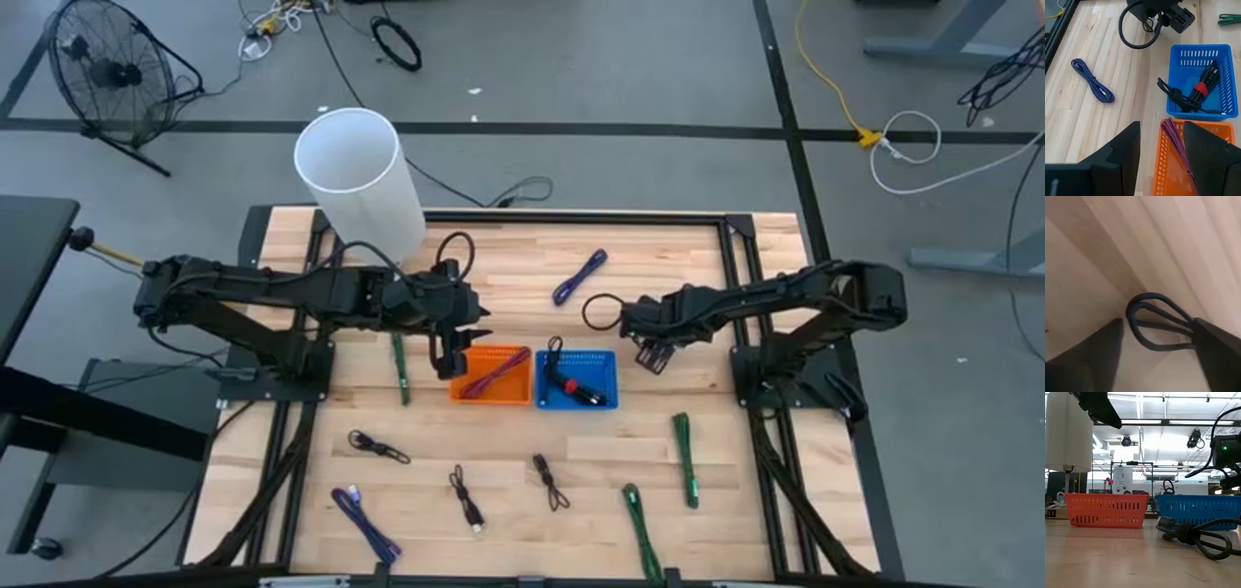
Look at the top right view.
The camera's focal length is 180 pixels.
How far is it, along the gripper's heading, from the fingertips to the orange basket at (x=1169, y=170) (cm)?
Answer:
That'd be 14.7 centimeters.
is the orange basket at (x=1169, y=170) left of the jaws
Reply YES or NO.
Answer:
NO
